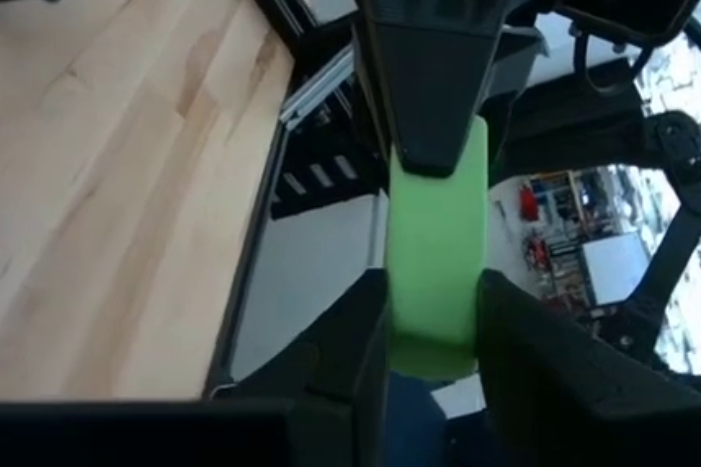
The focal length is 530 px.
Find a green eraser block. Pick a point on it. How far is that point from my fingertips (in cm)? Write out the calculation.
Where the fingertips would meet: at (431, 291), depth ≈ 11.0 cm
Green eraser block: at (437, 208), depth ≈ 11.2 cm
Forward = object depth − fingertip depth = 11.2 − 11.0 = 0.2 cm
Right of the fingertips ≈ 0.1 cm
Down from the fingertips ≈ -1.7 cm
Straight-line distance = √(forward² + right² + down²) = √(0.2² + 0.1² + (-1.7)²) = 1.7 cm
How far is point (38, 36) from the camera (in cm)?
31.2
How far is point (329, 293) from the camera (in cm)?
217.7
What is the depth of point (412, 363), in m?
0.10
